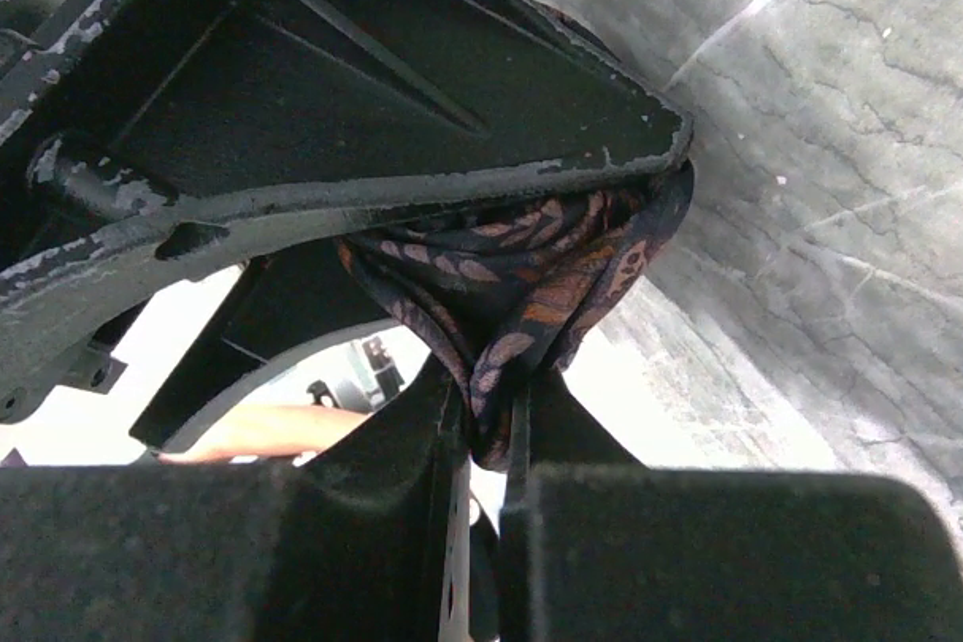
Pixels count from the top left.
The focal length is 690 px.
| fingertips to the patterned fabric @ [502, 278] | 37 millimetres |
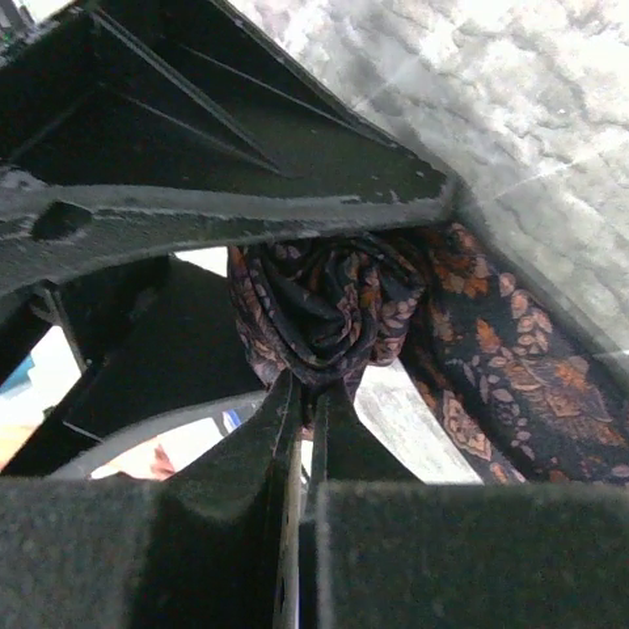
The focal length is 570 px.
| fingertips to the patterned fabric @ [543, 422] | 57 millimetres |
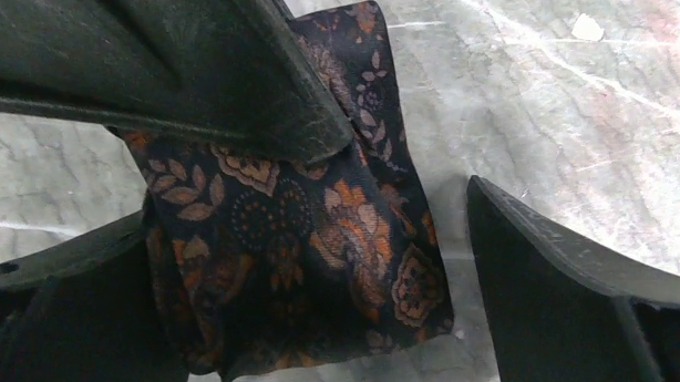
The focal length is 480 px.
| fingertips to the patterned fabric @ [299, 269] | 49 millimetres |
